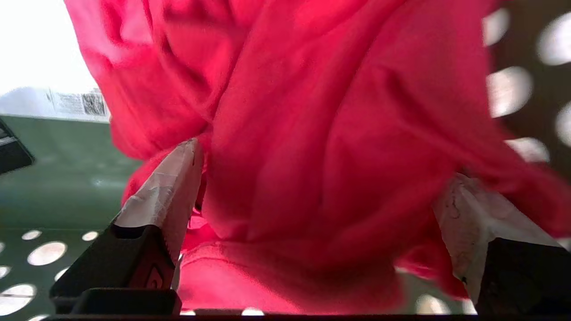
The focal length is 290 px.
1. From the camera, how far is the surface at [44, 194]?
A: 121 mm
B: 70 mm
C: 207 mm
C
